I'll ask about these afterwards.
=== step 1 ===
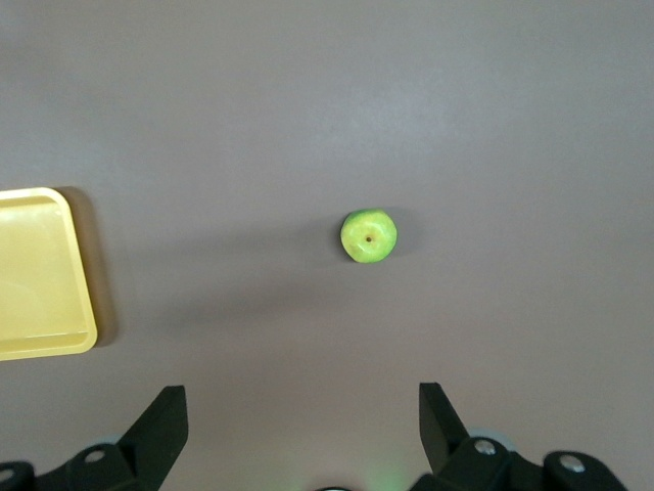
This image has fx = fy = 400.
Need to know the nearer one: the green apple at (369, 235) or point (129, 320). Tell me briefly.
Closer: the green apple at (369, 235)
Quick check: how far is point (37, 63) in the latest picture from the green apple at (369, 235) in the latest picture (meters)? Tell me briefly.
0.540 metres or so.
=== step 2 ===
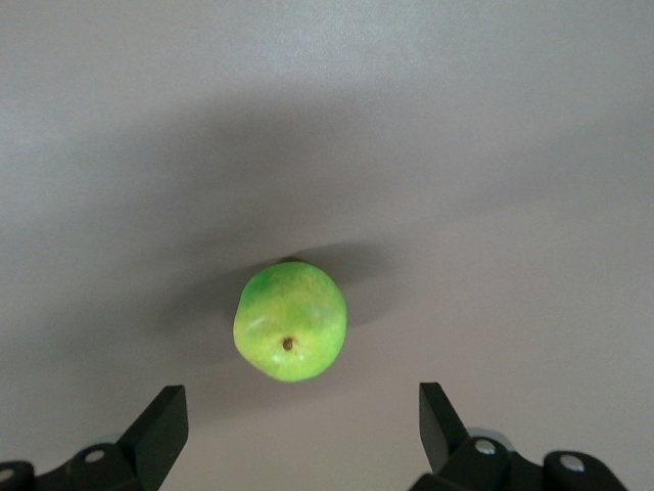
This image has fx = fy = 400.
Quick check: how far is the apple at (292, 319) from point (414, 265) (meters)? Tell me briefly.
They're about 0.114 metres apart.
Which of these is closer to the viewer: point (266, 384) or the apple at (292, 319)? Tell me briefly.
Pretty sure it's the apple at (292, 319).
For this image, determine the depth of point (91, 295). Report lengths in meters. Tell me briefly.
Point (91, 295) sits about 0.310 metres away.
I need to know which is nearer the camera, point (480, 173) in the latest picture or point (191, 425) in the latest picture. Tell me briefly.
Should be point (480, 173) in the latest picture.
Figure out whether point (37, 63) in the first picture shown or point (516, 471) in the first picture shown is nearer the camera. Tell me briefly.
Looks like point (516, 471) in the first picture shown.
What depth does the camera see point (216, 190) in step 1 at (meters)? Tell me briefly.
Depth: 0.603 metres.
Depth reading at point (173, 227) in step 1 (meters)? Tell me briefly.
The camera is 0.615 metres from point (173, 227) in step 1.
